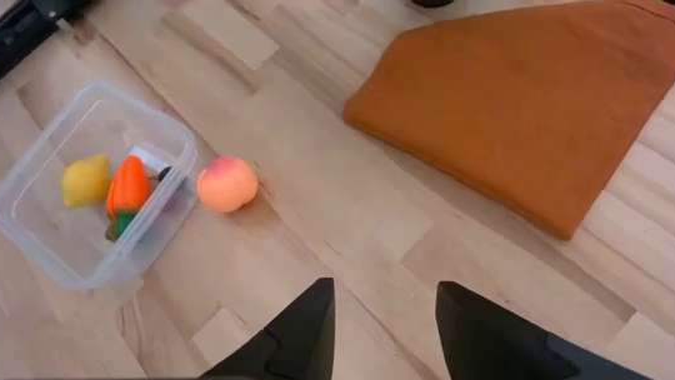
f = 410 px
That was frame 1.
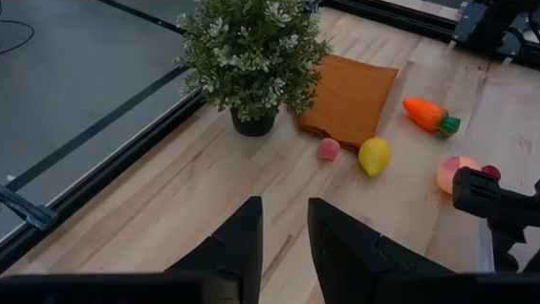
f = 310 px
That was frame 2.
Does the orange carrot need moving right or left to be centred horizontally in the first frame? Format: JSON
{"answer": "right"}

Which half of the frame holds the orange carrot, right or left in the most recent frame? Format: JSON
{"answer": "right"}

